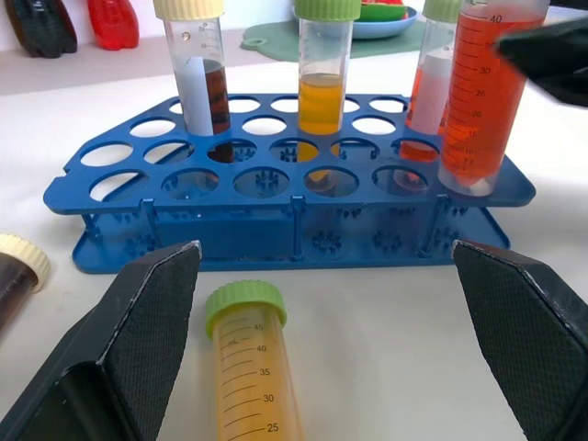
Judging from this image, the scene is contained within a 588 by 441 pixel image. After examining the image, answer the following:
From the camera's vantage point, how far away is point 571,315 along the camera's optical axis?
0.204 feet

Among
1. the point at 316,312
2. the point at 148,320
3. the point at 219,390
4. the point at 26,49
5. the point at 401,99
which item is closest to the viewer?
the point at 148,320

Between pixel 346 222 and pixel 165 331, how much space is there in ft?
0.527

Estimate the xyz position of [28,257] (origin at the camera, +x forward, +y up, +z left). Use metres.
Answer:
(0.171, -0.017, 0.126)

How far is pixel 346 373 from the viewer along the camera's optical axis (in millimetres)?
148

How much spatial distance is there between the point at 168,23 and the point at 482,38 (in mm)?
144

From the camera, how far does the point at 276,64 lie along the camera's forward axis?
461mm

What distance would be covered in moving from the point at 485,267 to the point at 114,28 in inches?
23.05

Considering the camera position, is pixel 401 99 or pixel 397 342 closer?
pixel 397 342

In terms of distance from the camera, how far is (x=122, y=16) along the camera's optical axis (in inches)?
19.82

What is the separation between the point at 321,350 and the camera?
15.6cm

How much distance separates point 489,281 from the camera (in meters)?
0.084

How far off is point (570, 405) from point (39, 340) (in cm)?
18.8

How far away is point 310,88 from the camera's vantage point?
210 mm

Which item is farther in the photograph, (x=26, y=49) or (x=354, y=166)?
(x=26, y=49)

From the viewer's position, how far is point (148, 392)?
6.7 centimetres

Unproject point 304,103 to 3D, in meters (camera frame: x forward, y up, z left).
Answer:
(0.219, 0.072, -0.006)

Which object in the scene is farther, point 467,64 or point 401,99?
point 401,99

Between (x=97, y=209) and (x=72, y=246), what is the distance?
53 millimetres

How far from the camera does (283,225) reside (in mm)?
181

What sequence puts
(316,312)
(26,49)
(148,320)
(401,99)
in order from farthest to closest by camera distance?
(26,49) → (401,99) → (316,312) → (148,320)

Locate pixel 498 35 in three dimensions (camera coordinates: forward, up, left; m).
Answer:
(0.137, 0.071, -0.077)

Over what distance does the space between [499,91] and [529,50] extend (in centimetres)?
3.0
